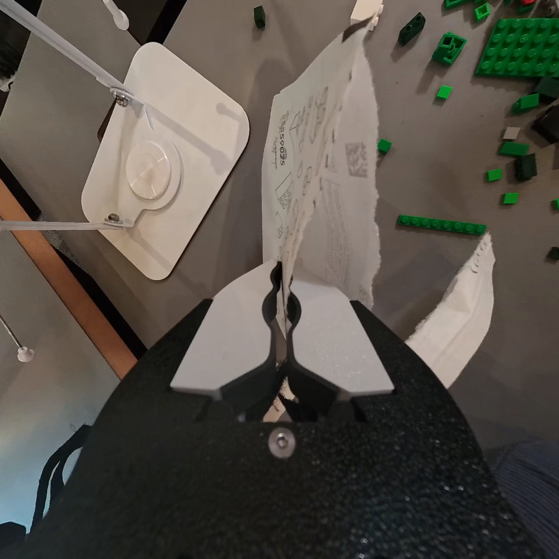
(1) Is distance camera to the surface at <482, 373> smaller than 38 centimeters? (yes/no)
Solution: Yes
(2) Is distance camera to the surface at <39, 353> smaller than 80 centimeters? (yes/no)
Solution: Yes
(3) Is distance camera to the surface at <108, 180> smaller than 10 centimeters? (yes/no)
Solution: No
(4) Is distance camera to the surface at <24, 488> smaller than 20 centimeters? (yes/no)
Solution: No
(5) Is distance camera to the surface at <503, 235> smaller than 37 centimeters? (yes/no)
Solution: Yes
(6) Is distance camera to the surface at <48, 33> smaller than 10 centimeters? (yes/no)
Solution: No
